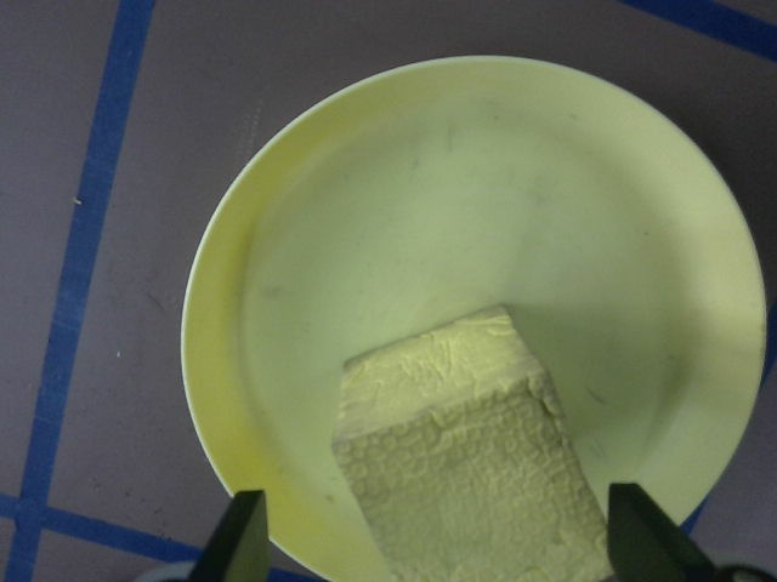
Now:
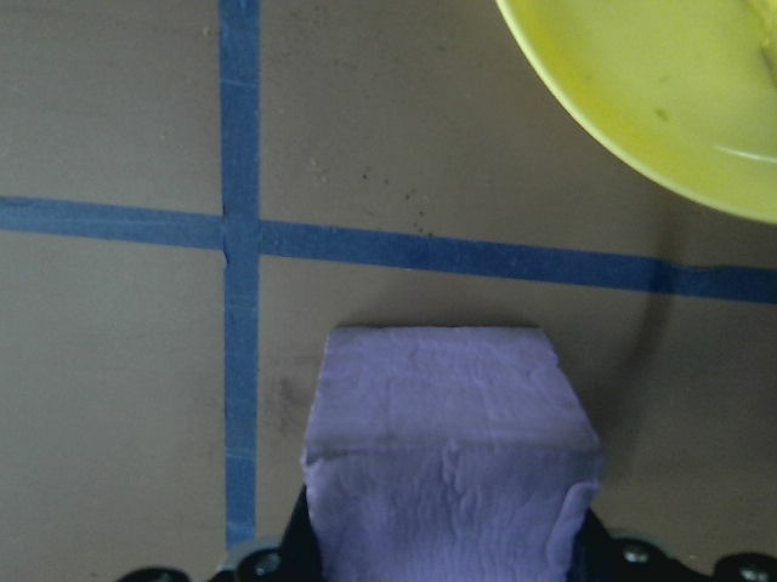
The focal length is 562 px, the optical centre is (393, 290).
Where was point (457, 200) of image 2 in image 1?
[191, 521]
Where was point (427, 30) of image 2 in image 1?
[184, 417]
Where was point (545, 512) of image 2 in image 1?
moved
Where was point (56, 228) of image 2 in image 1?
out of view
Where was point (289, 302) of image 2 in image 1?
[58, 564]
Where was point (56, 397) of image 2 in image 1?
out of view
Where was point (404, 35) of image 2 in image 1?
[168, 416]
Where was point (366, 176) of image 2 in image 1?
[129, 494]
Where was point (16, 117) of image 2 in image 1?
out of view
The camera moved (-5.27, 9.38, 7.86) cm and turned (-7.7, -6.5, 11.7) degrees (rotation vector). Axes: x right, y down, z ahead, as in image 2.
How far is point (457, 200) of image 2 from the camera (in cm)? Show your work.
Match in image 1: (191, 521)
Lens distortion: small
With the camera's turn undone = (191, 521) rotated by (7.7, 6.5, -11.7) degrees = (307, 459)
Shift in y = 459 - 200 = 259 px
Pixels from centre = 459 - 290 = 169 px
Depth = (focal length * move down - pixels from centre * move ahead) / shift = (562 * 9.38 - 169 * 7.86) / 259 = (5271.56 - 1328.34) / 259 = 3943.22 / 259 = 15.2 cm
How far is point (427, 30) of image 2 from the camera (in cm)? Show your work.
Match in image 1: (184, 417)
Lens distortion: small
With the camera's turn undone = (184, 417) rotated by (7.7, 6.5, -11.7) degrees = (278, 368)
Shift in y = 368 - 30 = 338 px
Pixels from centre = 368 - 290 = 78 px
Depth = (focal length * move down - pixels from centre * move ahead) / shift = (562 * 9.38 - 78 * 7.86) / 338 = (5271.56 - 613.08) / 338 = 4658.48 / 338 = 13.8 cm
